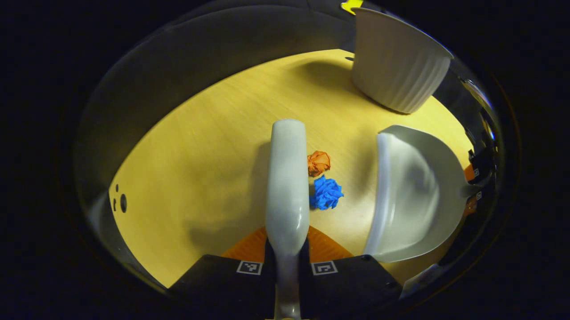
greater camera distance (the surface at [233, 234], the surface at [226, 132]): The surface at [226, 132].
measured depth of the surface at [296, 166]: 4.8 inches.
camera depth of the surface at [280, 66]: 10.8 inches.
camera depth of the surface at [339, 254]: 3.0 inches.
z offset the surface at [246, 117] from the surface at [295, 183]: 3.5 inches.
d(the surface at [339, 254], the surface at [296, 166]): 3.5 inches.
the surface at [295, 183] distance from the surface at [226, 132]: 5.5 inches.
